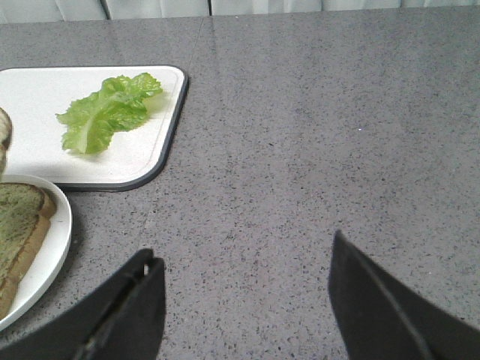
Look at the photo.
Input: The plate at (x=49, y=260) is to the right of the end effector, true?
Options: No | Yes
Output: No
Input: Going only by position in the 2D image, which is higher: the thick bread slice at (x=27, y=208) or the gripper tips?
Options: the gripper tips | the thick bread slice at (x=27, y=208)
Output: the thick bread slice at (x=27, y=208)
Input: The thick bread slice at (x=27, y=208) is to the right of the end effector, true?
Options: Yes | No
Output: No
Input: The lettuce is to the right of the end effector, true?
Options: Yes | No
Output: No
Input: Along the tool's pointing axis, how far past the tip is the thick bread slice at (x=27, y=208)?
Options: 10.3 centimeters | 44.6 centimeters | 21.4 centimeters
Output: 21.4 centimeters
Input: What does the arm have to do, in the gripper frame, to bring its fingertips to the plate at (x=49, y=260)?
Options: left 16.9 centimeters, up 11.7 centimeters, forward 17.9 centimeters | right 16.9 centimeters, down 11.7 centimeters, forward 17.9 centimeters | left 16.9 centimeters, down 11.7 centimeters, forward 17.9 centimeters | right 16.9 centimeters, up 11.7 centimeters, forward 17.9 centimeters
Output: left 16.9 centimeters, down 11.7 centimeters, forward 17.9 centimeters
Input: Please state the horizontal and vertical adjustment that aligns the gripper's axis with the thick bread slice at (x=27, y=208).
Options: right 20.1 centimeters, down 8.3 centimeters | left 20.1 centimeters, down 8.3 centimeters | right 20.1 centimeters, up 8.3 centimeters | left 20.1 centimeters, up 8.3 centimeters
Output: left 20.1 centimeters, down 8.3 centimeters
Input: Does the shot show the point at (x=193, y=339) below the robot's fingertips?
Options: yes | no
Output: yes
